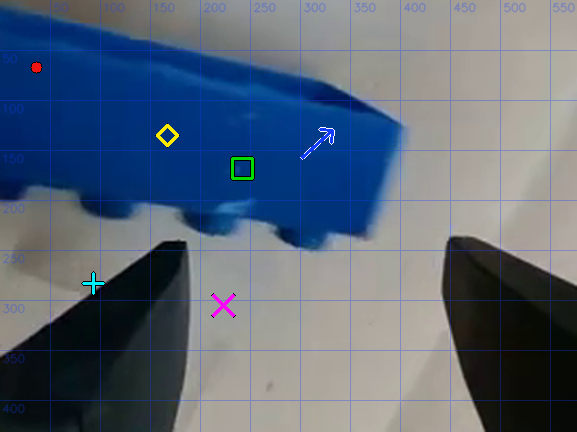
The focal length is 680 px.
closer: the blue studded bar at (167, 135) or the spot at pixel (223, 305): The blue studded bar at (167, 135).
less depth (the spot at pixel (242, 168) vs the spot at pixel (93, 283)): The spot at pixel (242, 168).
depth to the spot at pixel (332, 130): 9.7 cm.
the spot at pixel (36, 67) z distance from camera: 8.3 cm.
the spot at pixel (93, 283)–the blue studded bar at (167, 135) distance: 5.2 cm.
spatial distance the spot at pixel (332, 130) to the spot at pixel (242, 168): 1.4 cm.
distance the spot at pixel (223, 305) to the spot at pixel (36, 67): 7.1 cm.
